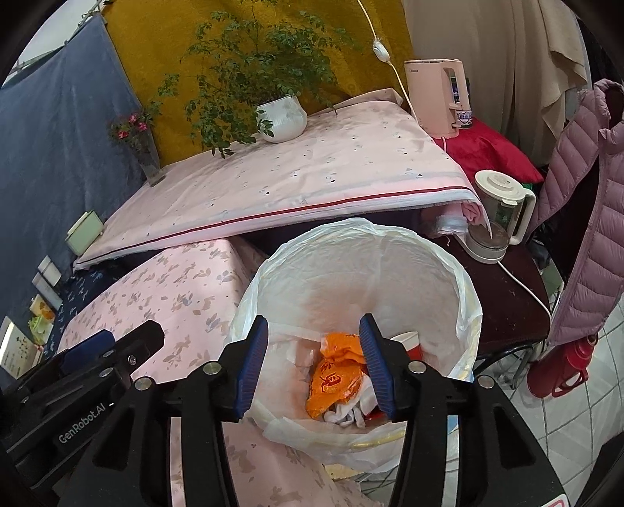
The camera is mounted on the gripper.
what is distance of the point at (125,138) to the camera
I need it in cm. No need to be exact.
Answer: About 76 cm from the camera.
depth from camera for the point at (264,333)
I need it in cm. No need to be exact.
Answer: Approximately 11 cm.
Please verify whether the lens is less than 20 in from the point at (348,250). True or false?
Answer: true
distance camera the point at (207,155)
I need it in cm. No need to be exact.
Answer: Looks like 94 cm.
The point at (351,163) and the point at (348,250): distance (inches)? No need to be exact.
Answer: Just about 8 in.
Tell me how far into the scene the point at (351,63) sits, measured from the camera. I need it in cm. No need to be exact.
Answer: 63 cm or so.
